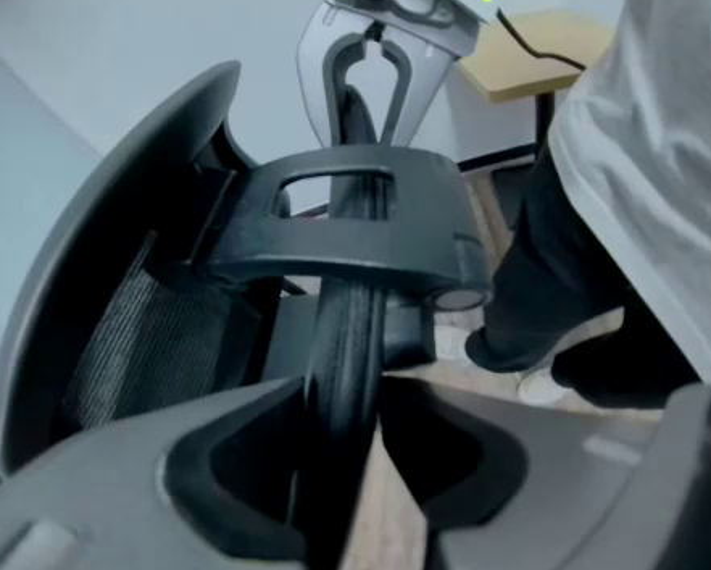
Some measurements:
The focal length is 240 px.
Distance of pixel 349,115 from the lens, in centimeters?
16.6 centimeters
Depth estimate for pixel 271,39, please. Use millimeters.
661 millimeters
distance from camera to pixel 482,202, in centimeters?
123.8 centimeters
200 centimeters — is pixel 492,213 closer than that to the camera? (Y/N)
Y
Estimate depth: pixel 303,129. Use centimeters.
104.2 centimeters
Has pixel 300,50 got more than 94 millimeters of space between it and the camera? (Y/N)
Y
